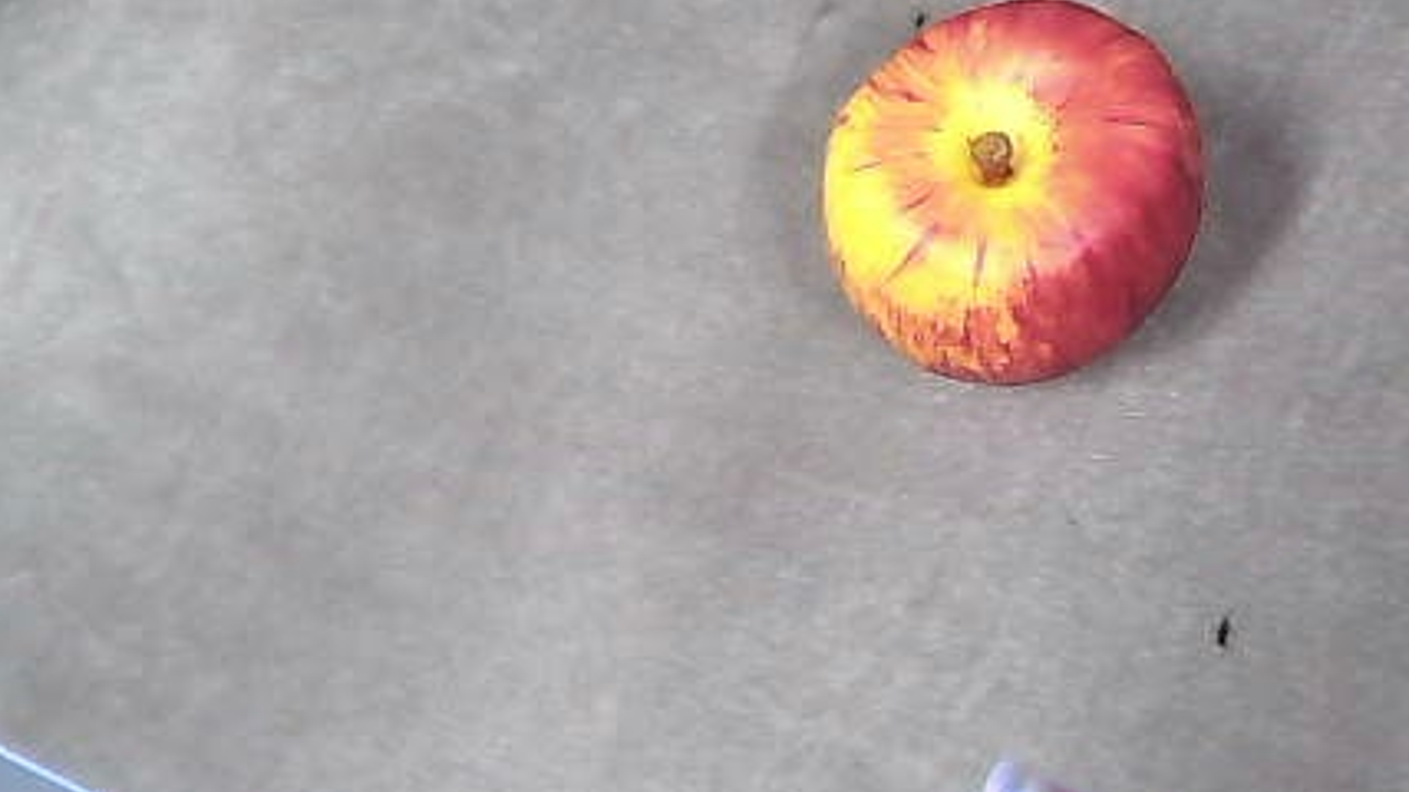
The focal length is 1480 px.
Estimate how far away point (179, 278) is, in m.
0.432
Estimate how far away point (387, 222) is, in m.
0.410
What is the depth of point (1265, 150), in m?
0.323
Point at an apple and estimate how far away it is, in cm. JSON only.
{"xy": [1014, 189], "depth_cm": 27.8}
